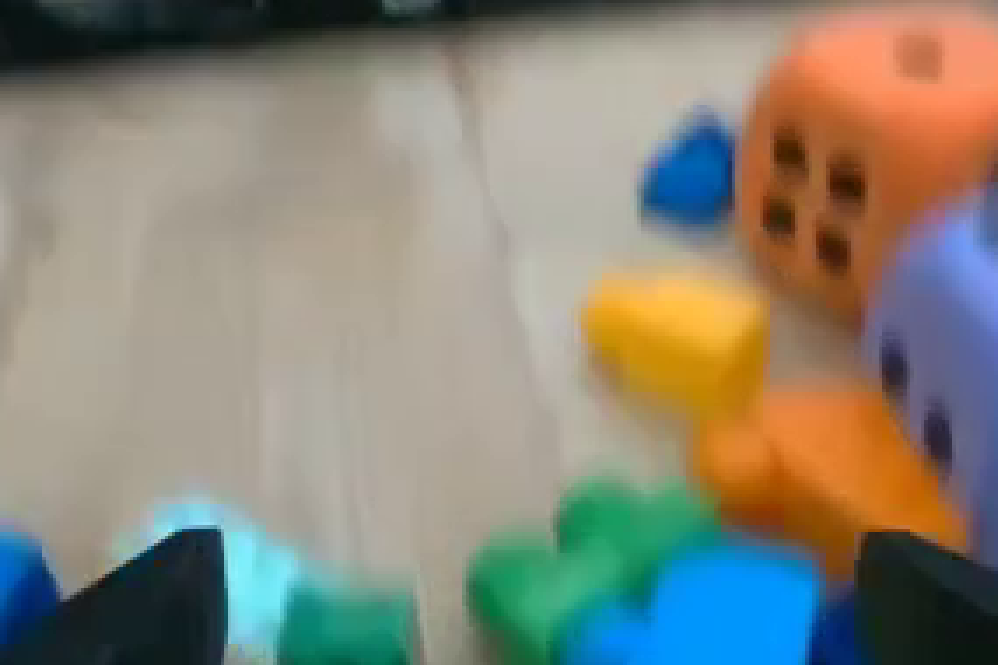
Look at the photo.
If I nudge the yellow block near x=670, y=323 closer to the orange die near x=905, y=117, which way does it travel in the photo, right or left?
Right

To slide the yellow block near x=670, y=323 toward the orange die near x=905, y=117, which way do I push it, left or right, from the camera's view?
Right

